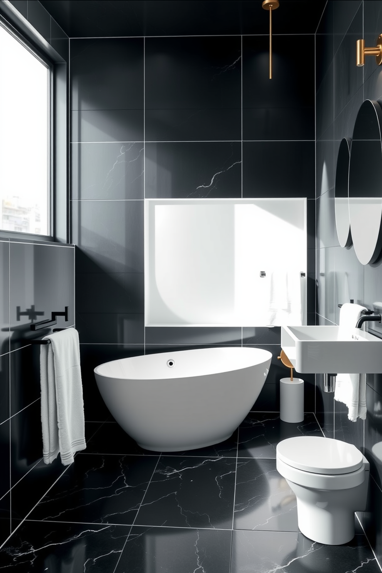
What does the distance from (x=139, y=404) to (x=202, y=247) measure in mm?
1720

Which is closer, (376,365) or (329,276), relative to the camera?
(376,365)

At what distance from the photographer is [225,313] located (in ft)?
14.2

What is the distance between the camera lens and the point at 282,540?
7.62 feet

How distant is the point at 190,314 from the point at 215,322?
0.24m

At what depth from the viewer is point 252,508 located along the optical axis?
8.59 feet

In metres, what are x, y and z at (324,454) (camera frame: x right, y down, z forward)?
(0.67, 0.84, 2.32)

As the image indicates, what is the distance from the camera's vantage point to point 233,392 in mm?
3275

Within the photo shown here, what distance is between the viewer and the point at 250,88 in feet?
13.0

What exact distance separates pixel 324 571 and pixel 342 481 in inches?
15.8

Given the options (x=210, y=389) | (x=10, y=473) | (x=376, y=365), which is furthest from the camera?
(x=210, y=389)

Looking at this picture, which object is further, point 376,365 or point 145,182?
point 145,182

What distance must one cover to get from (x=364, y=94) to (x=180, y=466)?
2.53 metres

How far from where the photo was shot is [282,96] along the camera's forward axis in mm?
3969

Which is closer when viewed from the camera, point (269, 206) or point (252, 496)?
point (252, 496)

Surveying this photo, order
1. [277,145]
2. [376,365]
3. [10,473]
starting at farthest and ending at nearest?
1. [277,145]
2. [10,473]
3. [376,365]

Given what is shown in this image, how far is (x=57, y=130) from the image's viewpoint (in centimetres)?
397

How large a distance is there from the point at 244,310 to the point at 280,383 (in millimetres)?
752

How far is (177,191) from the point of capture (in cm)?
402

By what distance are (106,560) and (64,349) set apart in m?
1.16

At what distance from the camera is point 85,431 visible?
3861 millimetres

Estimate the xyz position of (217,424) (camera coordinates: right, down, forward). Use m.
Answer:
(0.19, 0.99, 3.32)

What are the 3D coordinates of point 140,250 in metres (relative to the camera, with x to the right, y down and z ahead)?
(-0.44, -0.32, 4.05)
